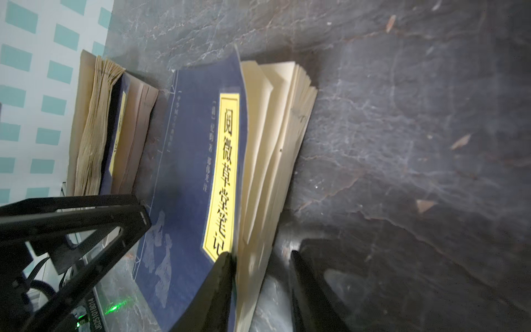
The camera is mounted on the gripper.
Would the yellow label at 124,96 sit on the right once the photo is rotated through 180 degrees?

yes

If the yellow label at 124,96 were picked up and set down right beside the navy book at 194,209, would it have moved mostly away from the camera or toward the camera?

toward the camera

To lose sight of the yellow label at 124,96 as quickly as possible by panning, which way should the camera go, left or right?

right

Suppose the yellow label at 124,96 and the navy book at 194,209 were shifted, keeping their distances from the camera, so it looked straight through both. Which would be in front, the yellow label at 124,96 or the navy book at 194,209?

the navy book

